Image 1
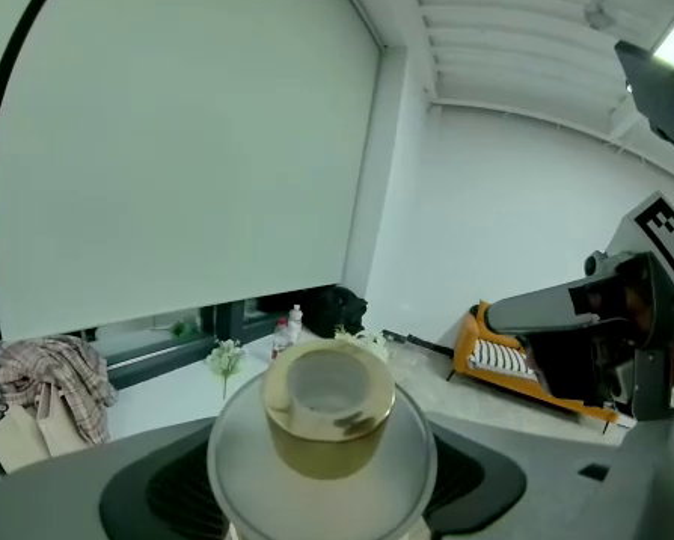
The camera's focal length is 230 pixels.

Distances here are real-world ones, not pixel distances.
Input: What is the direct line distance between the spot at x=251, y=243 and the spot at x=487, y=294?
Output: about 229.5 centimeters
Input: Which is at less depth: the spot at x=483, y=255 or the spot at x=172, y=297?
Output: the spot at x=172, y=297
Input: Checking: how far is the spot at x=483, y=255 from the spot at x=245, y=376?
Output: about 236.5 centimeters
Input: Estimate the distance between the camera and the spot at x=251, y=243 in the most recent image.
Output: about 91.1 centimeters
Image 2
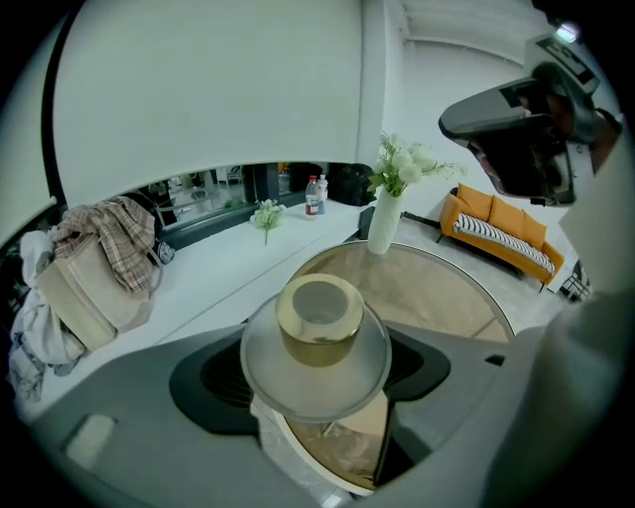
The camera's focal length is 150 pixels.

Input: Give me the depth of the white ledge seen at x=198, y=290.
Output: about 38.6 centimeters
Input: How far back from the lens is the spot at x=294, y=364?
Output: about 7.2 centimeters
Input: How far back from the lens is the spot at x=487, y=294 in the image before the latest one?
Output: about 213.4 centimeters
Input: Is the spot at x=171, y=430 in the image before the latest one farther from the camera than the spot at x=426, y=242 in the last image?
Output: nope
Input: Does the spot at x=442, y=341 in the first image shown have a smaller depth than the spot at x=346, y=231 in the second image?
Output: nope
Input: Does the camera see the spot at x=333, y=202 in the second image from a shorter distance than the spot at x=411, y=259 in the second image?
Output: nope
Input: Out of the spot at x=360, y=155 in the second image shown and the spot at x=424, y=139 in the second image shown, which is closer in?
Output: the spot at x=360, y=155 in the second image shown
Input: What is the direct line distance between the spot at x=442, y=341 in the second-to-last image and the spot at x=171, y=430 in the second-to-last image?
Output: about 269.8 centimeters
